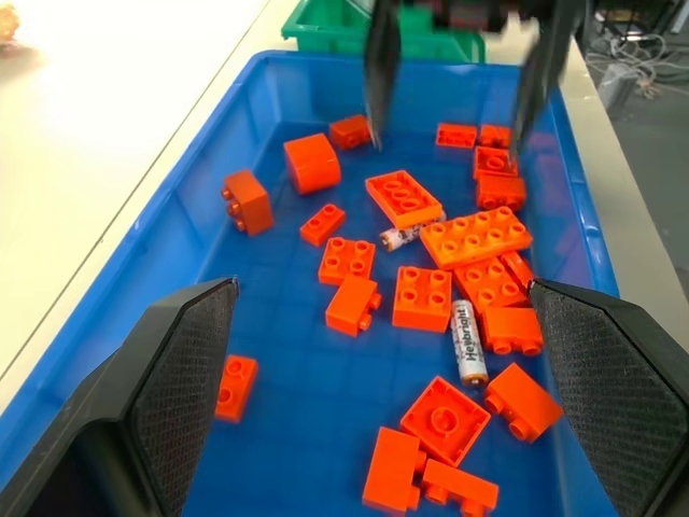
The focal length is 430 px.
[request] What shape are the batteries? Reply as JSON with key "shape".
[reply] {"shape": "cylinder"}
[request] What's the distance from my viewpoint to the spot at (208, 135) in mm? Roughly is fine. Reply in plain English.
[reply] 257 mm.
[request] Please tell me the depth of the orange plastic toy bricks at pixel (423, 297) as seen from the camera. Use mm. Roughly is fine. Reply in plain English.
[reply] About 227 mm.
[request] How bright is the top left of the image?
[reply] Very bright, overexposed
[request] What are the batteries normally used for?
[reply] Powering small electronic devices
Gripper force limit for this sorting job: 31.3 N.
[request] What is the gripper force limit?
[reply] The gripper force limit is 31.3 N.
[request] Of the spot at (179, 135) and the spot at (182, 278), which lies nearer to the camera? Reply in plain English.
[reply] The spot at (182, 278), by the look of it.
